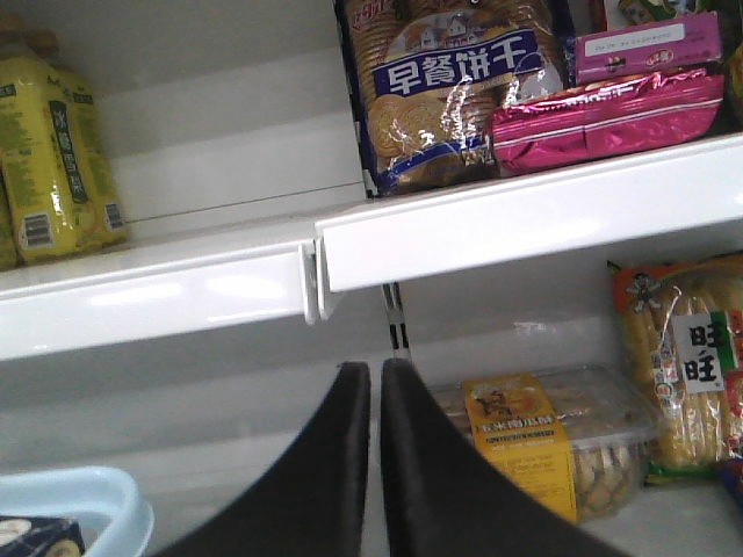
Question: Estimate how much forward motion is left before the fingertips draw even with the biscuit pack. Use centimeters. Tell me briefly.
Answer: 40.2cm or so.

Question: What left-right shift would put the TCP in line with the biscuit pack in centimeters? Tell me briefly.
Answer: Looks like 6.8cm to the right.

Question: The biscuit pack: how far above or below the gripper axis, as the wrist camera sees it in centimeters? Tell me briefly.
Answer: About 3.2cm up.

